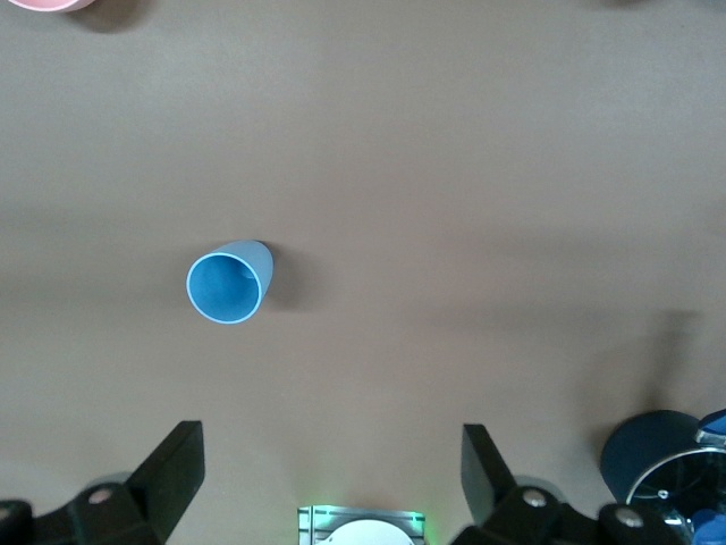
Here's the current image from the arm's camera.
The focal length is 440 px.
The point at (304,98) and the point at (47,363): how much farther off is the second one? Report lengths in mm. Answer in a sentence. That's about 119 mm.
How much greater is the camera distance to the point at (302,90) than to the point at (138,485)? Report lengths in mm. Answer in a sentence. Depth difference is 372 mm.
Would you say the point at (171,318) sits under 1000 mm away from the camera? yes
